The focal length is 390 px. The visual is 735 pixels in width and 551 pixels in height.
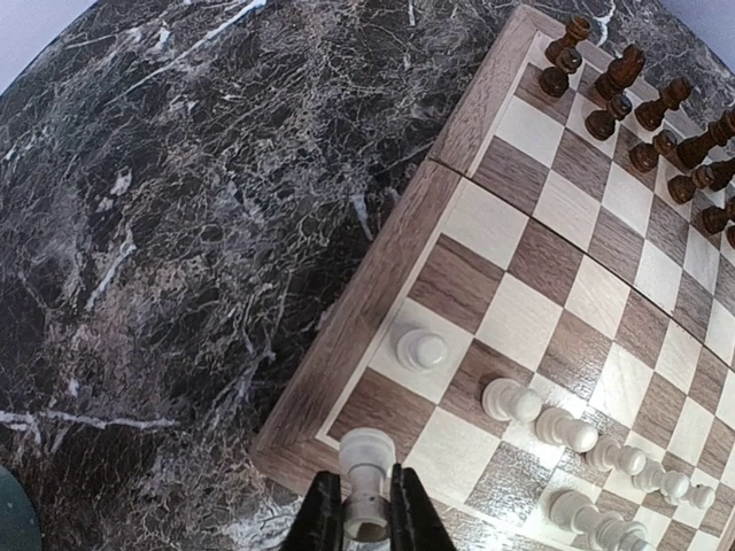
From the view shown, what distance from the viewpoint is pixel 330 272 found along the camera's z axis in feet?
0.58

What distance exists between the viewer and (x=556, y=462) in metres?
0.14

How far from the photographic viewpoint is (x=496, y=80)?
172 millimetres

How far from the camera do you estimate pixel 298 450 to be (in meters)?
0.14

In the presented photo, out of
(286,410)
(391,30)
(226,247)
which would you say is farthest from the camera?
(391,30)

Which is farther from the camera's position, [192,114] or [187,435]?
[192,114]

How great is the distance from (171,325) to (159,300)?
14 millimetres

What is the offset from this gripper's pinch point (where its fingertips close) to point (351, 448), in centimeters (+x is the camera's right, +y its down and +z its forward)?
(-0.4, -0.7, 0.8)

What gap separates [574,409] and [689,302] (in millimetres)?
91

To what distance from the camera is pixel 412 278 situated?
0.15 meters

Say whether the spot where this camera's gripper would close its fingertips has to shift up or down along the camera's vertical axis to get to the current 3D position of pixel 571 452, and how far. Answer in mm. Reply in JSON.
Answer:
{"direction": "down", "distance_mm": 20}

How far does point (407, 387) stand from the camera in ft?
0.47

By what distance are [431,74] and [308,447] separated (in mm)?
198

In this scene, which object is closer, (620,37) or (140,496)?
(140,496)

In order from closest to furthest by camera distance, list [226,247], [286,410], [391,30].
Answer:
[286,410], [226,247], [391,30]

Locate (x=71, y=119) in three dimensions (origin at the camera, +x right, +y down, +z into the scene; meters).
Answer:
(-0.179, -0.098, 0.188)

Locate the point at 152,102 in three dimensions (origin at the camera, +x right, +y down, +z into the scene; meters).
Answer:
(-0.118, -0.100, 0.191)

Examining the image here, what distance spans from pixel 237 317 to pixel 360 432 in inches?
3.45

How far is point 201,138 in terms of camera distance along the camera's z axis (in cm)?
18.7

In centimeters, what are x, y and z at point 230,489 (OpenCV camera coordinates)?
(-5.7, 9.6, 15.4)

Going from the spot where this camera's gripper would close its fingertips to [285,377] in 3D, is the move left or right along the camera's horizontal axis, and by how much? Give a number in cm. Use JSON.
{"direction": "left", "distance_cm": 3.4}

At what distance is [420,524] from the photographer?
0.214ft

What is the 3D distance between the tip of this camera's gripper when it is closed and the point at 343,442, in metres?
0.02

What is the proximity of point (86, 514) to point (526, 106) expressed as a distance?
30.6 centimetres

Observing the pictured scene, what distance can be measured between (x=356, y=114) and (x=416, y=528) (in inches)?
7.27

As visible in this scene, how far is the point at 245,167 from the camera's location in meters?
0.18

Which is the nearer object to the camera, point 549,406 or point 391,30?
point 549,406
